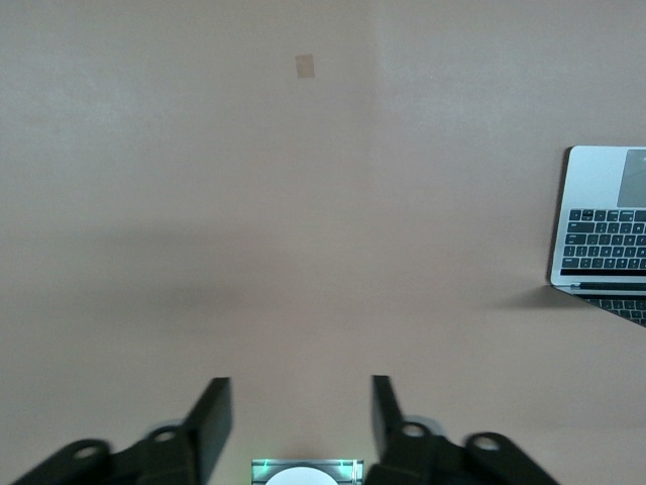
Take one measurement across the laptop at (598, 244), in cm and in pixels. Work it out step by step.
Actual size ≈ 23.0 cm
Edges: (598, 147), (598, 306)
Apparent size = 306 - 147 = 159 px
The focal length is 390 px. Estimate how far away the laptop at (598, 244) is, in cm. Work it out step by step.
Depth = focal length · actual size / apparent size = 390 · 23.0 / 159 = 56.4 cm
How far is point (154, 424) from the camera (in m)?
0.661
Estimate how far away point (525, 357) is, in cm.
63.8
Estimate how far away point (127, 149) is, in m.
0.560
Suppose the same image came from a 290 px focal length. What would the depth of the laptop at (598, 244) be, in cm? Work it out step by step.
Depth = focal length · actual size / apparent size = 290 · 23.0 / 159 = 41.9 cm
